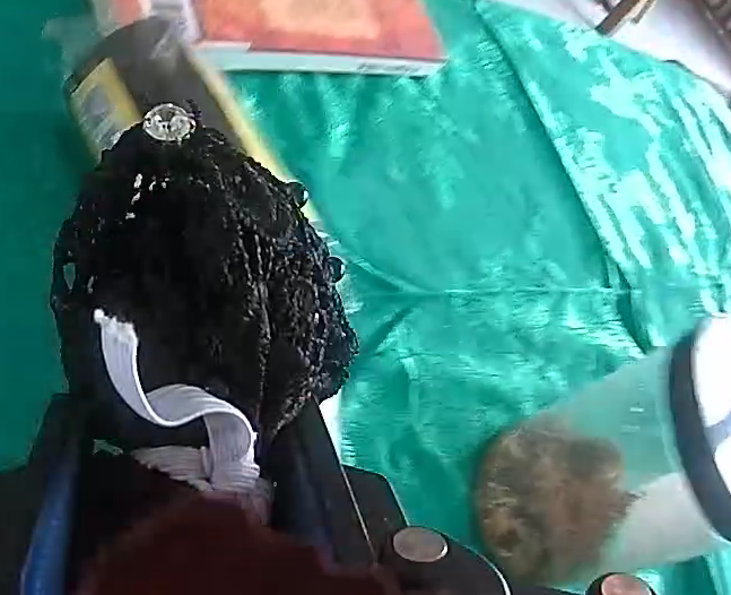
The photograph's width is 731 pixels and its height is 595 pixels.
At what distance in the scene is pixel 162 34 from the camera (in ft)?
0.845

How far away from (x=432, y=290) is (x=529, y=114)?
20.5 centimetres

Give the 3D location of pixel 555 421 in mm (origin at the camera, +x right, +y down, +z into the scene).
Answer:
(81, 51, 281)

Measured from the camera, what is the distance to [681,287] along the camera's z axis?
49.5 cm

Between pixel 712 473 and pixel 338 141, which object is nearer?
pixel 712 473

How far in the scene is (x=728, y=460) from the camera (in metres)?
0.216

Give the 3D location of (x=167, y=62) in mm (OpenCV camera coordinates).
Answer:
(-75, -92, 253)

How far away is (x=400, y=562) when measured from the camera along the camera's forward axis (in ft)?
0.268

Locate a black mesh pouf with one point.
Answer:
(205, 275)

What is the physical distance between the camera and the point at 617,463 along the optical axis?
24.5cm

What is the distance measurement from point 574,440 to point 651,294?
0.772ft

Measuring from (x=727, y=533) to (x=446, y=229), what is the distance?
21.9cm

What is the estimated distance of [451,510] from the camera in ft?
0.964

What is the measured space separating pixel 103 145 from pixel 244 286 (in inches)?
6.21

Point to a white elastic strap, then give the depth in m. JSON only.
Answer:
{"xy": [234, 446], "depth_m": 0.117}

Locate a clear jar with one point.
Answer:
[634,456]

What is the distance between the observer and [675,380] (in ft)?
0.759

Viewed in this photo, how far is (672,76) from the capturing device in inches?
28.47

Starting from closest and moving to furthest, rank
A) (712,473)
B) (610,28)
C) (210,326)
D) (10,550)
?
(10,550), (210,326), (712,473), (610,28)
